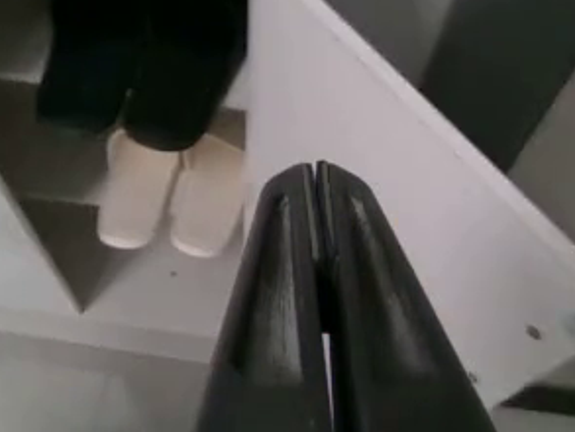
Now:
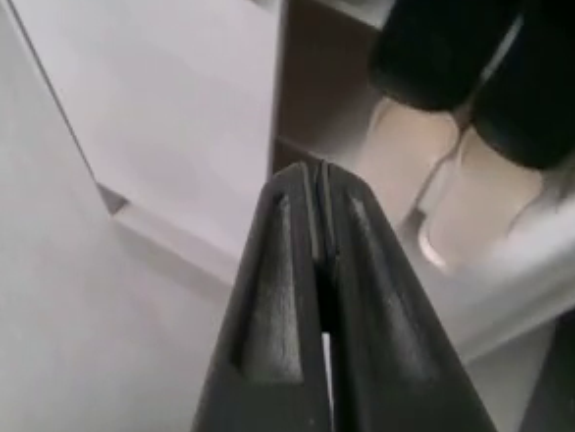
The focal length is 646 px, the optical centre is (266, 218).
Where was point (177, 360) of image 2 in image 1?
[44, 427]
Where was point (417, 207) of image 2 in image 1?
[167, 212]
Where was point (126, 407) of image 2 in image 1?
out of view
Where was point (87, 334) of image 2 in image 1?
out of view
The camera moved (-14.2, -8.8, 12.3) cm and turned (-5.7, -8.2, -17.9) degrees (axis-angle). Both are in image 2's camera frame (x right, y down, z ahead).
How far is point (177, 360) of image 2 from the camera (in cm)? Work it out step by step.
Same point in image 1: (44, 427)
Lens distortion: small
With the camera's turn undone = (44, 427) rotated by (5.7, 8.2, 17.9) degrees = (106, 293)
Parallax in x = 106 - 177 = -71 px
Pixels from centre = 106 - 266 = -160 px
Depth = (focal length · move right - pixels from centre · move ahead) / parallax = (646 · (-14.2) - (-160) · 12.3) / (-71) = (-9173.2 - (-1968)) / (-71) = -7205.2 / (-71) = 101.5 cm
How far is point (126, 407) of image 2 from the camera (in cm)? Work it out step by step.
Same point in image 1: out of view, so can't triangulate
Depth by eye ≈ 98.4 cm
